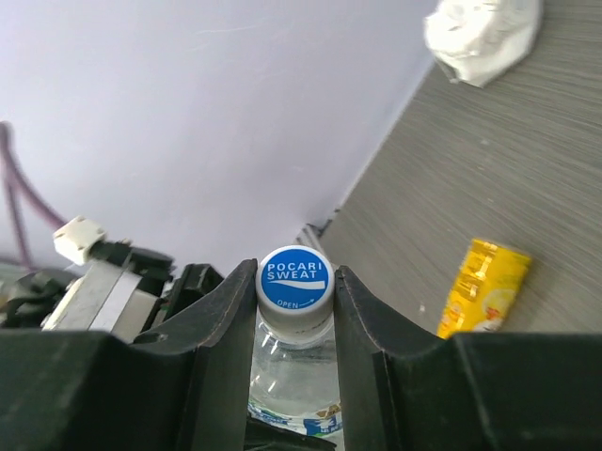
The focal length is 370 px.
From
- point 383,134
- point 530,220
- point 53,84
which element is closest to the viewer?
point 530,220

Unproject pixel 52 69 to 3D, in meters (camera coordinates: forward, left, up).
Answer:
(0.582, 0.400, 0.248)

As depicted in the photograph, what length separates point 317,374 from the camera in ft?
0.53

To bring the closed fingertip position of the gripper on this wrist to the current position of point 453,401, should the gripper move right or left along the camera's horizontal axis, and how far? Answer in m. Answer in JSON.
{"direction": "right", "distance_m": 0.019}

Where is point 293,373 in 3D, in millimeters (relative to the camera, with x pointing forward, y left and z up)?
(161, 4, -65)

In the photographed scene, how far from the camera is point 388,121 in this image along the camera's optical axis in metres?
0.79

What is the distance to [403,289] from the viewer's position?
602mm

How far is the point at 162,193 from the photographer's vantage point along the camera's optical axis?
2.475 feet

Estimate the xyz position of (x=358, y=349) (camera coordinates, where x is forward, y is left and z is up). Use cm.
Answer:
(8.3, -1.3, -2.8)

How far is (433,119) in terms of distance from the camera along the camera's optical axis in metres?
0.66

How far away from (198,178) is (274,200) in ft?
0.58

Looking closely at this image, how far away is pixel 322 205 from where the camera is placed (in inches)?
35.15

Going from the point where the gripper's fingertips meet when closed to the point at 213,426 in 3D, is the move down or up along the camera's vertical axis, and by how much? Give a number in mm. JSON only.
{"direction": "down", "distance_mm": 24}

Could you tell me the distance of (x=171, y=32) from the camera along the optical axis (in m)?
0.60

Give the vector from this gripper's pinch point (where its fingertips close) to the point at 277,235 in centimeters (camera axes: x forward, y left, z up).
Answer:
(75.4, 5.9, -0.7)

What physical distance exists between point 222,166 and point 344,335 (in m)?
0.69

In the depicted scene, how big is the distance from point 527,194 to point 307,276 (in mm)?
456

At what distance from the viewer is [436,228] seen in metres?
0.58

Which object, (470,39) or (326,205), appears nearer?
(470,39)

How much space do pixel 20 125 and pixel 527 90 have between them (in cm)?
79.9

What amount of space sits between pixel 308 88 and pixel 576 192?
48.7 cm

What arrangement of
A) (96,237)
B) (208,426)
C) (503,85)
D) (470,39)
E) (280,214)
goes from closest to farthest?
(208,426), (96,237), (470,39), (503,85), (280,214)

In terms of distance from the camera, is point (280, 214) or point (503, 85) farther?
point (280, 214)

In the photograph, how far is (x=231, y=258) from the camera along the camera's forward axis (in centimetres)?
90.1

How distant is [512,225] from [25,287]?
0.54 m

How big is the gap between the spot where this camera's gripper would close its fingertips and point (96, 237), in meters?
0.12

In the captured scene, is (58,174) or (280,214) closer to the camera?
(58,174)
